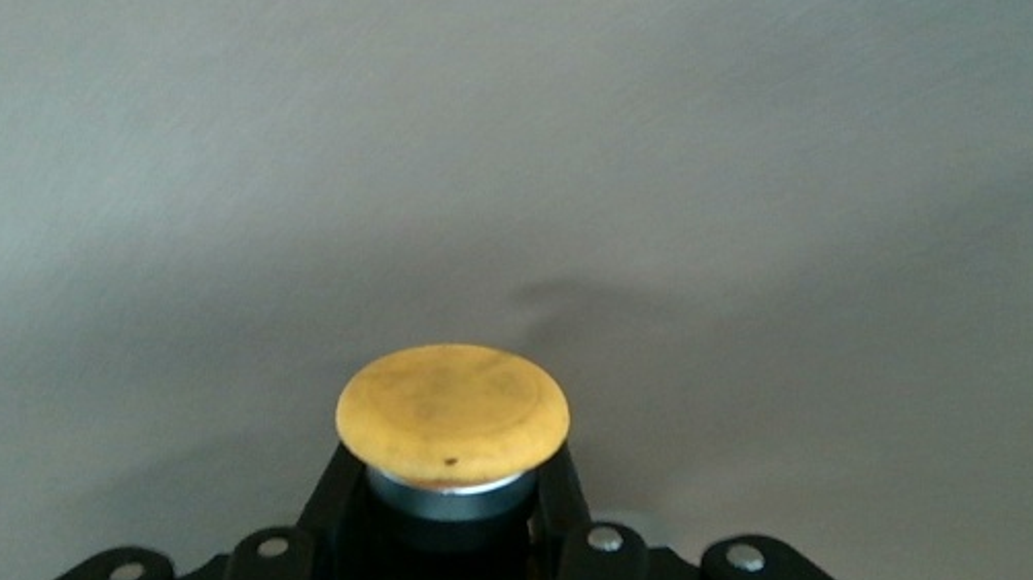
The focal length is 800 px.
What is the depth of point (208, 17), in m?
0.188
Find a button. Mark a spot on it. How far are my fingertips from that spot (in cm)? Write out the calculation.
Where the fingertips would meet: at (454, 474), depth ≈ 16.4 cm
Button: at (455, 416), depth ≈ 13.3 cm
Ahead = object depth - fingertip depth = 13.3 - 16.4 = -3.1 cm
Right of the fingertips ≈ 0.2 cm
Down from the fingertips ≈ -2.1 cm
Total distance = √(ahead² + right² + down²) = √((-3.1)² + 0.2² + (-2.1)²) = 3.7 cm
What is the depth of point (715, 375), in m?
0.190
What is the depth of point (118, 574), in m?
0.107
